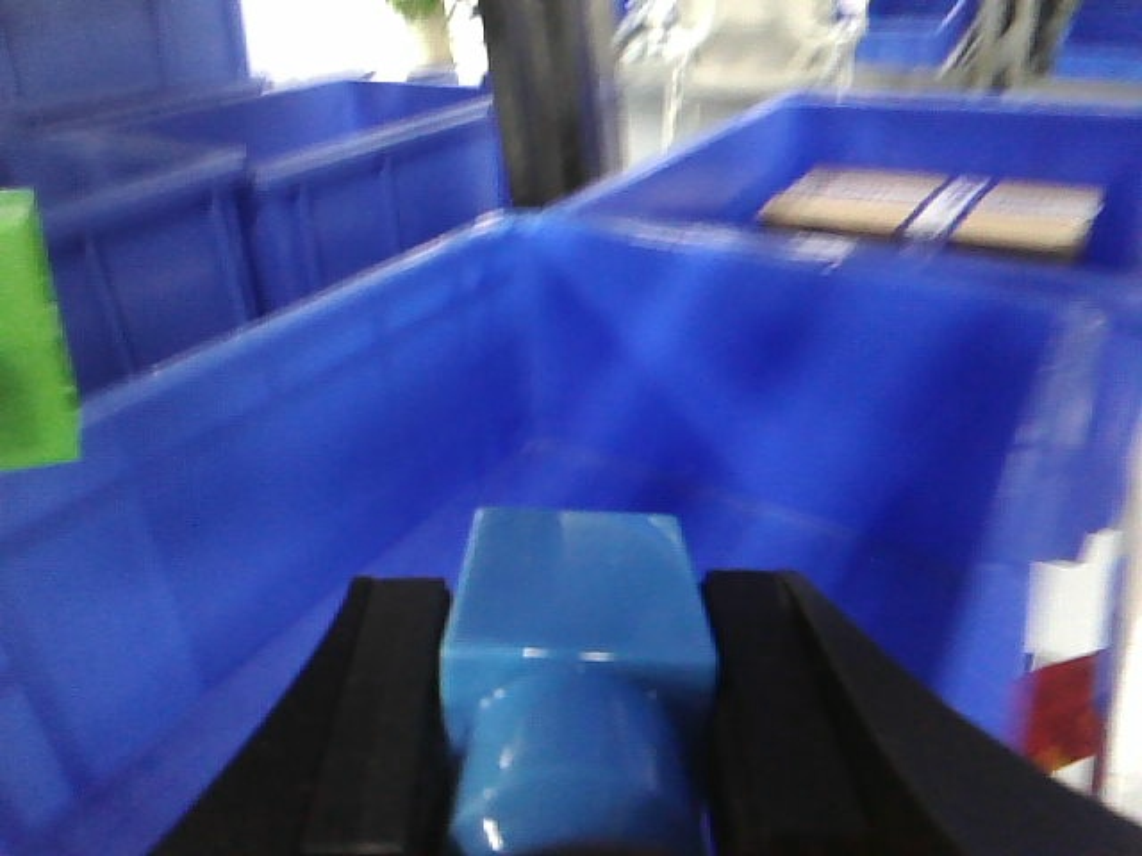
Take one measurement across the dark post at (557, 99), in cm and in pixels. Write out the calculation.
Actual size ≈ 11.0 cm
Endpoints: (495, 104), (615, 96)
Apparent size = √((615 - 495)² + (104 - 96)²) = 120 px
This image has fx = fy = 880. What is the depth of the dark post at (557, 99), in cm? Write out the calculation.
Depth = focal length × actual size / apparent size = 880 × 11.0 / 120 = 80.7 cm
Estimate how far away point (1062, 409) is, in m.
0.336
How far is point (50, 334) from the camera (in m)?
0.218
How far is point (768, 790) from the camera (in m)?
0.078
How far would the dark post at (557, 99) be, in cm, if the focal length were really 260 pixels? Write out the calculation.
Depth = focal length × actual size / apparent size = 260 × 11.0 / 120 = 23.8 cm
